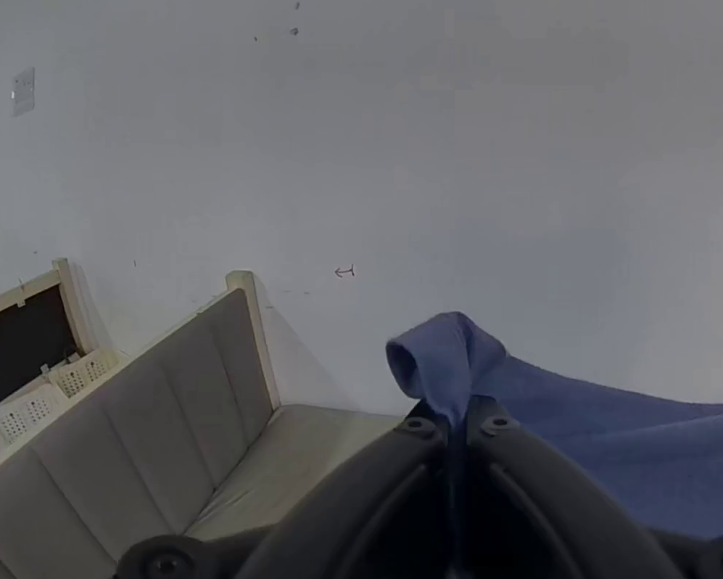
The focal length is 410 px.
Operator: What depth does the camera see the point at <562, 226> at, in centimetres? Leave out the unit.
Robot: 75.1
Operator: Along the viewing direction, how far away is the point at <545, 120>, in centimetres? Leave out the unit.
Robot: 68.4
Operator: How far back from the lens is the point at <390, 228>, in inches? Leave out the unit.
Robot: 34.5
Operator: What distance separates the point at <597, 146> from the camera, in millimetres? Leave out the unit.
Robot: 667
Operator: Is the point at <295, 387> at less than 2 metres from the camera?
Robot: yes
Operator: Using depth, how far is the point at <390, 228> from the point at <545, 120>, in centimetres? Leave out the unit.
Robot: 39.3
